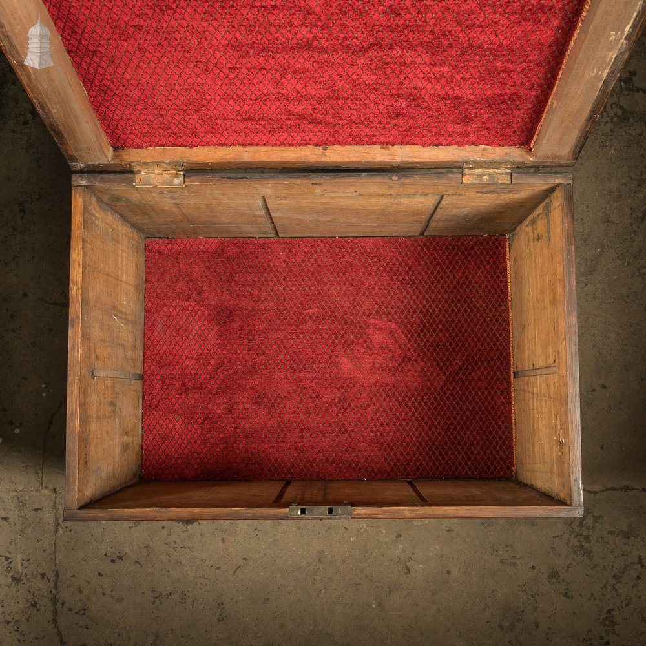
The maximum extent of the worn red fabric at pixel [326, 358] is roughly 30.6 in.
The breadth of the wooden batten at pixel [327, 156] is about 1.3 in.
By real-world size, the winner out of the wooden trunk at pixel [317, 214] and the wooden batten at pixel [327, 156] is the wooden trunk.
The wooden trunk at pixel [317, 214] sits 44.4 in from the camera.
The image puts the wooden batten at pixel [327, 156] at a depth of 38.7 in.
